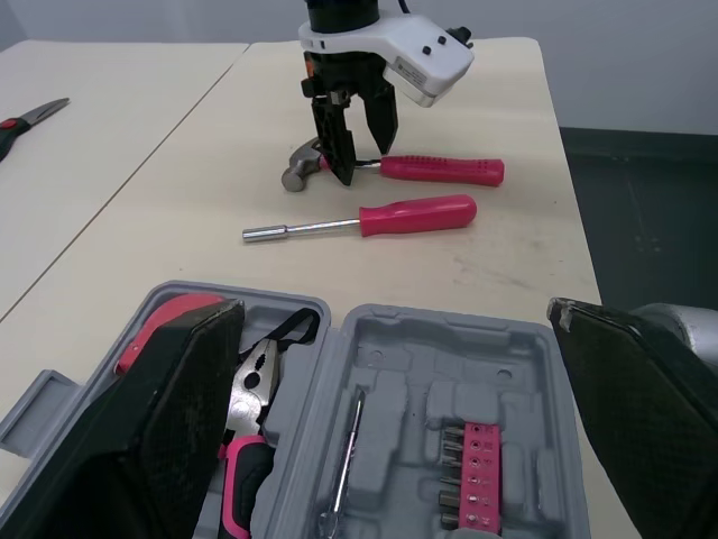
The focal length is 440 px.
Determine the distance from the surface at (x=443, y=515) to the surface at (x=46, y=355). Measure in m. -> 0.253 m
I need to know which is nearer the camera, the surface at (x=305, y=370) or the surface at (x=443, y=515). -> the surface at (x=443, y=515)
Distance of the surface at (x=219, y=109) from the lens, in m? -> 0.490 m
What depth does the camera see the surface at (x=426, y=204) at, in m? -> 0.322 m
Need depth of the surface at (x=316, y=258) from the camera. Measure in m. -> 0.317 m
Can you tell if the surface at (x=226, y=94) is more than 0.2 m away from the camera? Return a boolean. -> true
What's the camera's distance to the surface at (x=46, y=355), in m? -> 0.273 m
